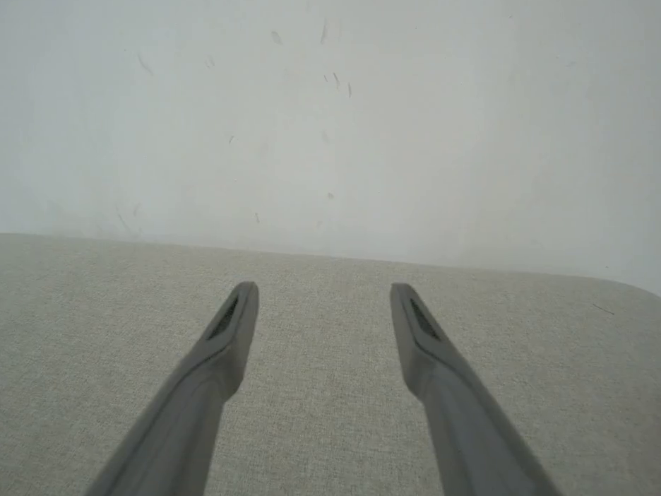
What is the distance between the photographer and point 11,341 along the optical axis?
28.5 cm

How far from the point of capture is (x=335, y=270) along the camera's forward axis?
0.42m

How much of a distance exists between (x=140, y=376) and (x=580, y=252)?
0.60 m

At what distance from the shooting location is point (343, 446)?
0.22 metres

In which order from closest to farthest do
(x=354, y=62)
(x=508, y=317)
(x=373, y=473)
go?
(x=373, y=473) < (x=508, y=317) < (x=354, y=62)

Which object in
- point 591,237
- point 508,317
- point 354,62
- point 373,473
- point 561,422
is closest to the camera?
point 373,473

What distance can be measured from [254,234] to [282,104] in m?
0.22

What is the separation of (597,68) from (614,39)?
3.3 cm

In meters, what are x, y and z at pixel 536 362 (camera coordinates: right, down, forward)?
(0.172, 0.096, 0.291)

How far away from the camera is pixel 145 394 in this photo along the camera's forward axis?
243 mm

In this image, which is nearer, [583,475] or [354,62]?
[583,475]

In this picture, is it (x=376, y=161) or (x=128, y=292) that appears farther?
(x=376, y=161)

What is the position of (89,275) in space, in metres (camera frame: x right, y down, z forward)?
(-0.275, 0.032, 0.389)

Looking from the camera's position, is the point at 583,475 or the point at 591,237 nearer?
the point at 583,475

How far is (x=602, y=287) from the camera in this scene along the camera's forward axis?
16.95 inches

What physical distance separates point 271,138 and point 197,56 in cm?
14.8

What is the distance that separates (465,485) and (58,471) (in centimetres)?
24.9

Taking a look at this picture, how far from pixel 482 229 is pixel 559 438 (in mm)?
358

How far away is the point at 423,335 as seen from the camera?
85mm

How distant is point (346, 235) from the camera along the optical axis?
1.913ft

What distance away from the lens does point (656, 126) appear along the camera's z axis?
0.43 meters

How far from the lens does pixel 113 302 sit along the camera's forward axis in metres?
0.34

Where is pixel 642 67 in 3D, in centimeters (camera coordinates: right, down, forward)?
(37.4, -21.6, 40.5)
